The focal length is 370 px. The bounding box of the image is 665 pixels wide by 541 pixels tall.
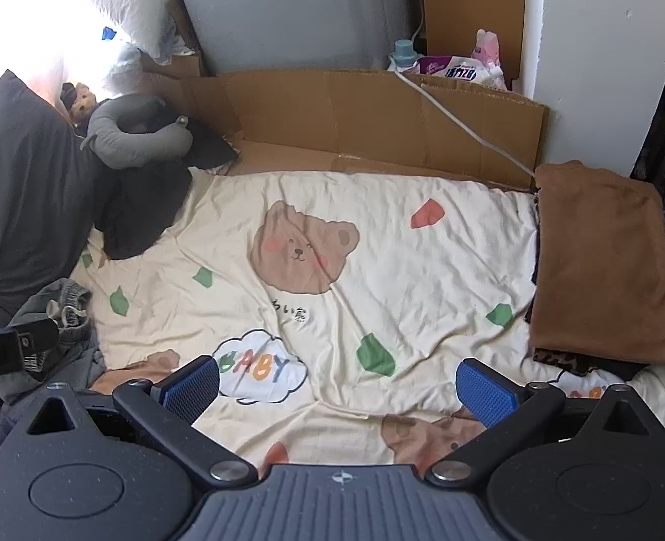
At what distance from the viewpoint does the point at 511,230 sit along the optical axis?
639 millimetres

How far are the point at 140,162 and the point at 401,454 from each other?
0.807m

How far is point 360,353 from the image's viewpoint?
581 millimetres

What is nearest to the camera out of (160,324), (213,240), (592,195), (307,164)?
(592,195)

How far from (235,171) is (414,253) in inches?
20.21

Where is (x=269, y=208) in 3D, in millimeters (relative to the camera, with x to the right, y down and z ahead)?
(-132, -129, 784)

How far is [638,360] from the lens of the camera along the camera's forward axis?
16.51 inches

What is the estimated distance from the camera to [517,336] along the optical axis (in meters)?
0.532

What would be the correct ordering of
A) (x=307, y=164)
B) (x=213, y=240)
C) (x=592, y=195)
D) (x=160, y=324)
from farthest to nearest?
1. (x=307, y=164)
2. (x=213, y=240)
3. (x=160, y=324)
4. (x=592, y=195)

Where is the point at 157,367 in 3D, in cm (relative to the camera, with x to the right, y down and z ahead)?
(-32.1, 17.6, 62.9)

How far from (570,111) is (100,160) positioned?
103.3 cm

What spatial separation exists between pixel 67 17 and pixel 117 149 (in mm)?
445

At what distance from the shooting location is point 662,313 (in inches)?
16.59

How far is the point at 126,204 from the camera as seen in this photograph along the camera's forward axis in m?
0.790

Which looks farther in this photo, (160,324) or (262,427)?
(160,324)

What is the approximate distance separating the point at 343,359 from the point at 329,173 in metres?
0.426

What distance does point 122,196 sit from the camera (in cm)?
79.8

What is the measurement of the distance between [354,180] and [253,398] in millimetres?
484

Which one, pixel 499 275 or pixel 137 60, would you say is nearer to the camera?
pixel 499 275

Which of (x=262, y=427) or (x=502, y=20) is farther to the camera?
(x=502, y=20)

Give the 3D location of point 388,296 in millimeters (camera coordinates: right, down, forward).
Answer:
(93, 43, 628)

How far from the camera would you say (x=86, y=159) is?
0.774 metres

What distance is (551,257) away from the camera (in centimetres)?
48.1
